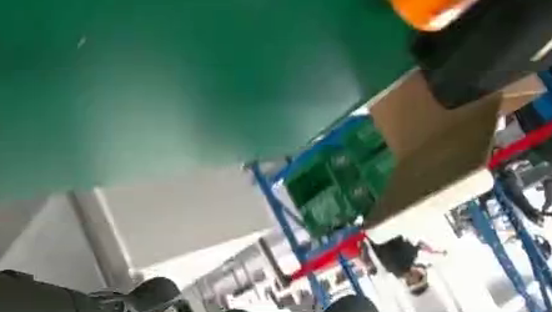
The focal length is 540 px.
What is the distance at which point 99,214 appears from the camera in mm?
1411

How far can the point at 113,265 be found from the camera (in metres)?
1.39

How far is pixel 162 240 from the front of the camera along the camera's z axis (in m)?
1.46

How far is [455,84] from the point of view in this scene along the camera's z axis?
72.1 centimetres
